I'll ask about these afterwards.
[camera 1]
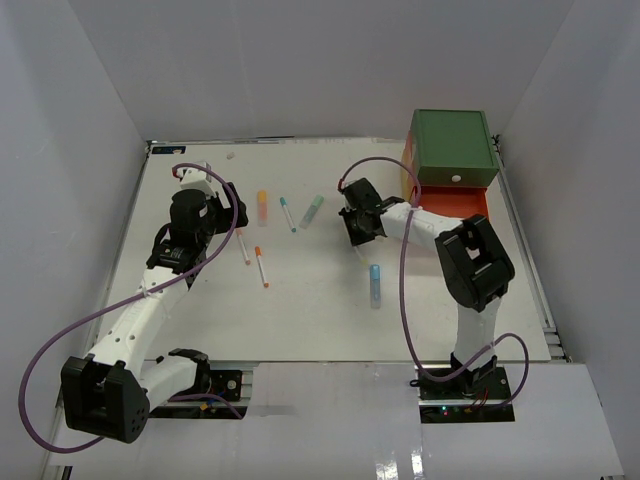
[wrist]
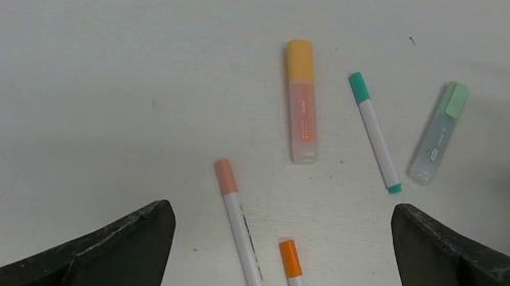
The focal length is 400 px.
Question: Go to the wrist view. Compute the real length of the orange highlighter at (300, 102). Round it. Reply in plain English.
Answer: The span of the orange highlighter at (300, 102) along its longest direction is 12 centimeters.

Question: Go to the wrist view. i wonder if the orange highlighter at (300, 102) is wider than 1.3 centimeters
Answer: Yes

